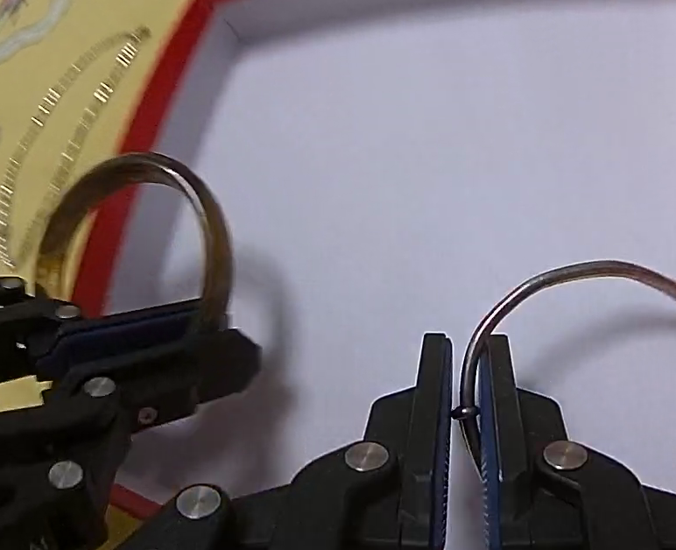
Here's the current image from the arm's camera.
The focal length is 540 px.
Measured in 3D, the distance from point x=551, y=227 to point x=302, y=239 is 3.2in.
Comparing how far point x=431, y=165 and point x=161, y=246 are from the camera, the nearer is point x=431, y=165.
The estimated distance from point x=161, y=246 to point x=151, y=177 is 2.1in.
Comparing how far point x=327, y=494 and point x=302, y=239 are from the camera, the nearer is point x=327, y=494.
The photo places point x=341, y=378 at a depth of 6.1in.
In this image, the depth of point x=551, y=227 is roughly 5.7in.
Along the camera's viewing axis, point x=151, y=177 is 6.1in out.
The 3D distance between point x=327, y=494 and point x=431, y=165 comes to 4.8in.
